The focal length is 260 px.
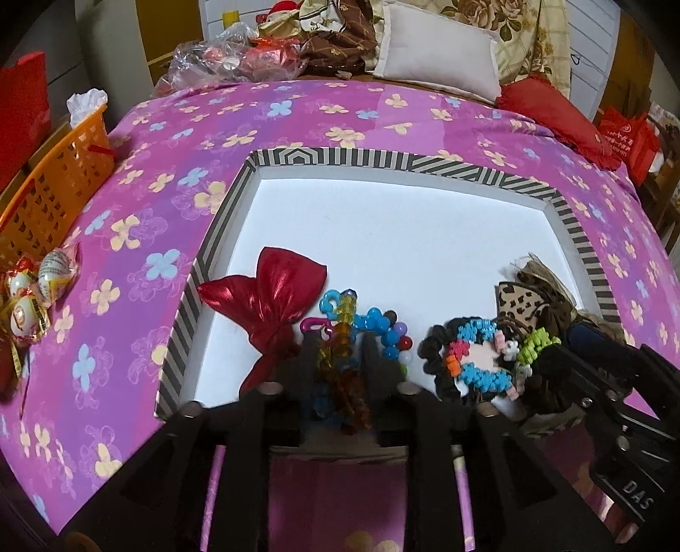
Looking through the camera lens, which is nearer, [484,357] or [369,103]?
[484,357]

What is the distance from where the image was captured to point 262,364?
12.5 centimetres

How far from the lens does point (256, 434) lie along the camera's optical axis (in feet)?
0.191

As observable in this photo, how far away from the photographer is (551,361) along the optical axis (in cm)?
9.4

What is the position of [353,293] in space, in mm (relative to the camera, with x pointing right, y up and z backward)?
(11, -10, -163)

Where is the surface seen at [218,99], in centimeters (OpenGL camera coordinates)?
(-25.1, 38.1, -42.3)

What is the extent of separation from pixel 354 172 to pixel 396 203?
4.9 centimetres

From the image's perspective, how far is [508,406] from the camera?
0.126m

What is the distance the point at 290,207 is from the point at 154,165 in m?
0.252

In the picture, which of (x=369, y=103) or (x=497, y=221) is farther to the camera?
(x=369, y=103)

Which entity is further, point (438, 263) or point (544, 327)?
point (438, 263)

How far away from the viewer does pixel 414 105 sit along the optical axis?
1.207ft

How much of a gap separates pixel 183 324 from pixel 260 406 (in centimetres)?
9.0

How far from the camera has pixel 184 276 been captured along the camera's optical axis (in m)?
0.185

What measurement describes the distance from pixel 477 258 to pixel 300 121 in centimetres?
29.8

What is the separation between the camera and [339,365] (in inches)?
4.87

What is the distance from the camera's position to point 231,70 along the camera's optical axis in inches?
21.36

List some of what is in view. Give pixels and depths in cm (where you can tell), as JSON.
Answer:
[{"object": "amber bead bracelet", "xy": [340, 374]}, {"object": "striped tray", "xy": [221, 237], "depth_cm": 17.5}]
